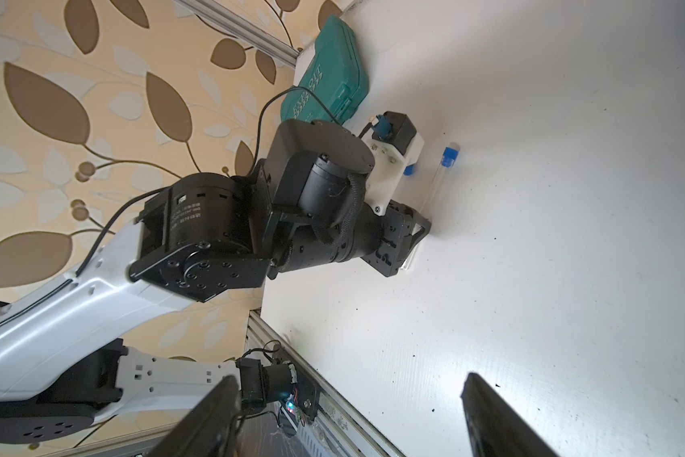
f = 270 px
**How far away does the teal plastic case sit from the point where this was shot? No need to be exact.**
487 millimeters.

